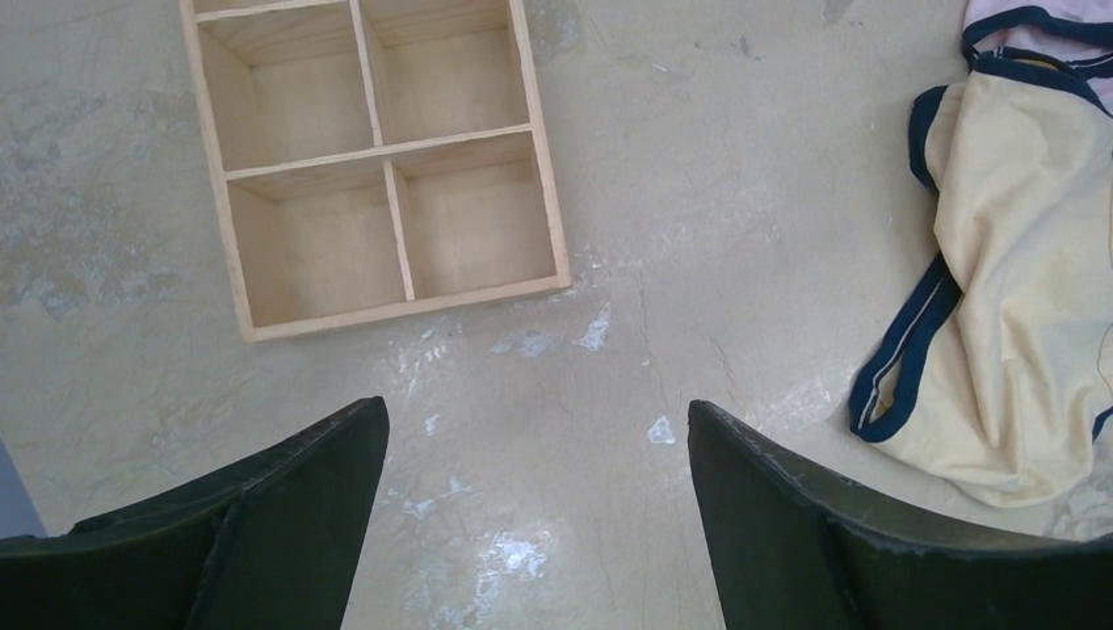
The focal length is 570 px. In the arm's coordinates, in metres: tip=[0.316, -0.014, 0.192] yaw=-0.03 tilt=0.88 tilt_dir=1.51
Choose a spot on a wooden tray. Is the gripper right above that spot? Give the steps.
Wooden tray: at (427, 190)
Going straight down, the gripper lands at: (535, 370)
Offset right in the image ≈ -0.063 m
Offset up in the image ≈ 0.102 m
Image right, in the arm's axes = (cos(yaw), sin(yaw)) = (cos(-0.03), sin(-0.03)) = (1.000, -0.030)
Image up, in the arm's axes = (-sin(yaw), cos(yaw)) = (0.030, 1.000)
Move = offset right × image right + offset up × image up = -0.063 × (1.000, -0.030) + 0.102 × (0.030, 1.000) = (-0.060, 0.104) m
Goal = tip + move = (0.316, -0.014) + (-0.060, 0.104) = (0.256, 0.090) m
Distance to move = √((-0.060)² + 0.104²) = 0.120 m
Lined up (within 0.02 m)? 0.120 ≥ 0.02, so no
